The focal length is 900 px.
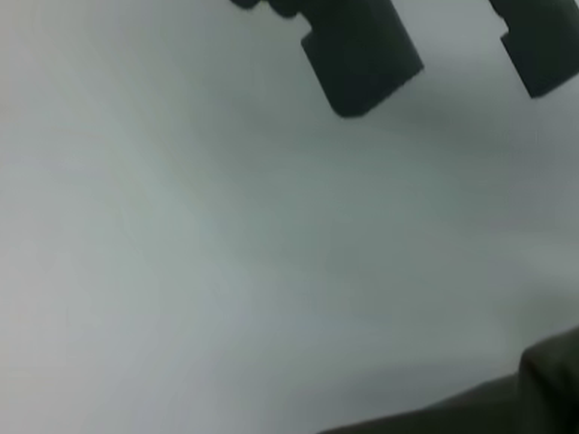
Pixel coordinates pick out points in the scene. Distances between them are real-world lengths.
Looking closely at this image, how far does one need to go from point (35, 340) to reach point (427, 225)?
123 mm

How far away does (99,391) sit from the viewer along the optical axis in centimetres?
24.4

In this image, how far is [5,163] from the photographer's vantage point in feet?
0.92

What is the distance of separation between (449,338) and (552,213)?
0.201 ft

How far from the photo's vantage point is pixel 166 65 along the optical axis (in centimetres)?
31.1

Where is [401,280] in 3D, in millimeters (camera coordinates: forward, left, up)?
(274, -34, -19)

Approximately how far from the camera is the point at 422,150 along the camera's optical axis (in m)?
0.30

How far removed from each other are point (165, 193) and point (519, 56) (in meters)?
0.13

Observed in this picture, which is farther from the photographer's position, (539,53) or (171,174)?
(171,174)

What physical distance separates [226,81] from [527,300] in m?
0.12

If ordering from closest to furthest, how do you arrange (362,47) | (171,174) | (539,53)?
1. (362,47)
2. (539,53)
3. (171,174)

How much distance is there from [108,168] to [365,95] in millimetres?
169

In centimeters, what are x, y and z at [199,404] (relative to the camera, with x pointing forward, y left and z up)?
(24.3, 2.4, -5.0)

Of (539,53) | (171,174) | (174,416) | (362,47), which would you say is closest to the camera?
(362,47)

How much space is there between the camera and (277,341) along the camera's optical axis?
10.09 inches

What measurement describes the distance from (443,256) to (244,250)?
0.06 meters

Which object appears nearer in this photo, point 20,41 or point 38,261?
point 38,261

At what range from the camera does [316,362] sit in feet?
0.83

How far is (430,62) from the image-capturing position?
32.6 cm

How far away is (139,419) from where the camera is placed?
24.0cm

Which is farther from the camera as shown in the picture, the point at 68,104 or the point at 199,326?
the point at 68,104

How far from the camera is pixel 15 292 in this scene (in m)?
0.26

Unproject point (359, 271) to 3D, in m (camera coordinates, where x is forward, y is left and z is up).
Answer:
(0.273, -0.021, -0.017)
